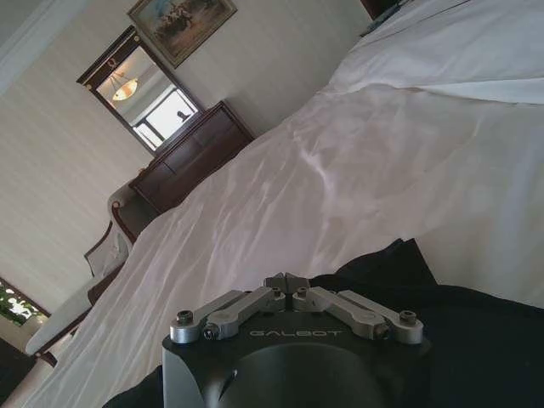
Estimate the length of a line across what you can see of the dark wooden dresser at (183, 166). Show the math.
True size ≈ 111.4 cm
Edges: (146, 200), (236, 119)
Size in pixels = sqrt((236 - 146)^2 + (200 - 119)^2) = 121 px
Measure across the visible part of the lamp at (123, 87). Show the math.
True size ≈ 23.0 cm
Edges: (123, 74), (123, 99)
Size in pixels = 99 - 74 = 25 px
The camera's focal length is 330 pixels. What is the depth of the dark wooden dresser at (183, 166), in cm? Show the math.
Distance from the camera = focal length * true size / size in pixels = 330 * 111.4 / 121 = 303.8 cm
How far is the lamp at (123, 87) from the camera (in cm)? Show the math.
Distance from the camera = focal length * true size / size in pixels = 330 * 23.0 / 25 = 303.6 cm
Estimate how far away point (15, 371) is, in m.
3.877
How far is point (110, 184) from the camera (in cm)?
345.0
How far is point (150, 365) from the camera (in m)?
0.482
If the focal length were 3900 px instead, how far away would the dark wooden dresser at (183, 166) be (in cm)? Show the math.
Distance from the camera = focal length * true size / size in pixels = 3900 * 111.4 / 121 = 3590.6 cm
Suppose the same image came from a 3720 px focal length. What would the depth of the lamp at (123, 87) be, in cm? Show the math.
Distance from the camera = focal length * true size / size in pixels = 3720 * 23.0 / 25 = 3422.4 cm
